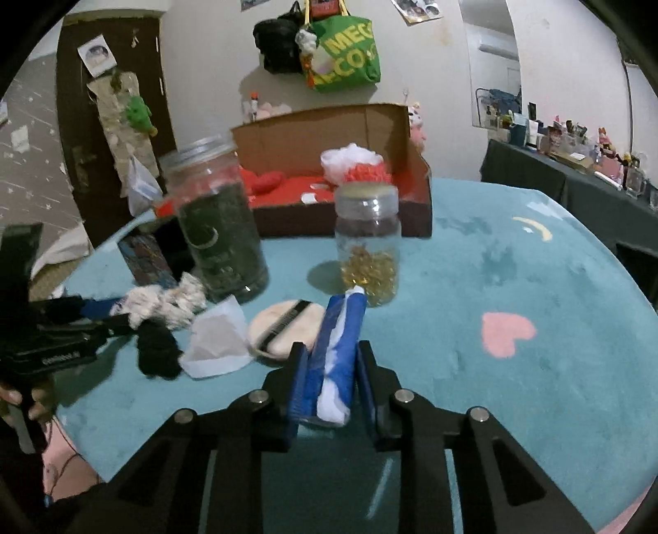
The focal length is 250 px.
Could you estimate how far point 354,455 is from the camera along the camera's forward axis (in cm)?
9.8

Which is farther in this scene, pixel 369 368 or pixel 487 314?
pixel 487 314

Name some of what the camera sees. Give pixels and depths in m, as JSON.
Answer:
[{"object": "small jar", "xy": [368, 247], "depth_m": 0.152}, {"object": "white paper sachet", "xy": [218, 341], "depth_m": 0.150}, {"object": "round powder puff", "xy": [284, 324], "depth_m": 0.154}]

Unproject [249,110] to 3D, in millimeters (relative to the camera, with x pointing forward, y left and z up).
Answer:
(1080, 437, 952)

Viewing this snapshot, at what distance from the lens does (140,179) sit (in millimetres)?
939

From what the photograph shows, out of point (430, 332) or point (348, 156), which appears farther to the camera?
point (348, 156)

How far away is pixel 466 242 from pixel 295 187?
0.309 metres

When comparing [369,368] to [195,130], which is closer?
[369,368]

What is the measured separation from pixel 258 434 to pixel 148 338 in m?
0.121

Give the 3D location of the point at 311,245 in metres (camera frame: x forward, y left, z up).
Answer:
(0.255, 0.019, 0.040)

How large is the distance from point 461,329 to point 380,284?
64 mm

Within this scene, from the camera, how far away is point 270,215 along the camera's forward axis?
0.253 m

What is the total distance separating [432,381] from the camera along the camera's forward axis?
124mm

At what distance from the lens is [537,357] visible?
0.383ft

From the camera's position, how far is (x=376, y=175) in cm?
27.5

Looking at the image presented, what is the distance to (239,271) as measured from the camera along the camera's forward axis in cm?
18.1

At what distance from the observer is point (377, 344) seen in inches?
5.92

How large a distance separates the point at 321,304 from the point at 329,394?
0.090m
